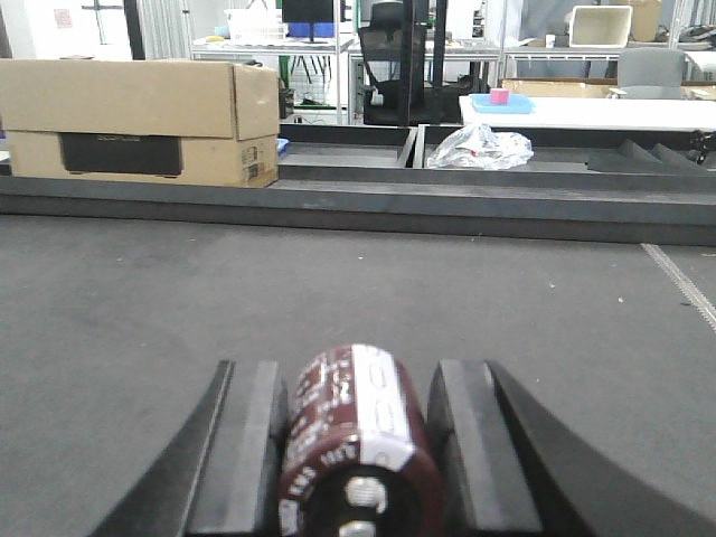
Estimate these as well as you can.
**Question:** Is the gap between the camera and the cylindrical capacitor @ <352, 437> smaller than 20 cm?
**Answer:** Yep

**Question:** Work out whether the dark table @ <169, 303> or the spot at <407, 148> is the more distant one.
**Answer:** The spot at <407, 148>

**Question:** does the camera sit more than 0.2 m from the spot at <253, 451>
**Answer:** Nope

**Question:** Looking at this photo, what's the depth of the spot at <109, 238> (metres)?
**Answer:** 0.99 m

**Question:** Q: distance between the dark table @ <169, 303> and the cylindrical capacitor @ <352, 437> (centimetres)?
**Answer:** 74 cm

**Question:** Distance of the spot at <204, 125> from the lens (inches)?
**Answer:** 37 in

